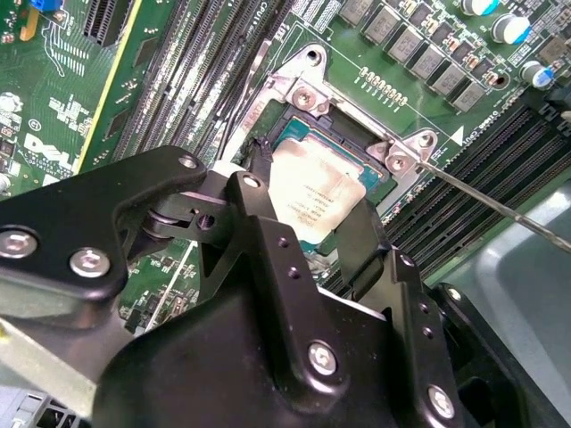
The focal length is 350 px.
Pixel [526, 332] appears at a camera distance of 0.137 m.
Looking at pixel [76, 108] and pixel [210, 230], the camera sits closer to pixel [210, 230].
Given pixel [231, 91] and pixel [171, 208], the farther one from the lens is pixel [231, 91].
Depth-wise, of pixel [193, 260] and pixel [66, 222], the nearer is pixel [66, 222].
The distance from pixel [171, 208] to pixel [526, 332] is 0.141 m.
distance from pixel [193, 260] to pixel [231, 91] is roughly 0.094 m
Pixel [76, 108] and pixel [210, 230] sit about 0.087 m from each other.
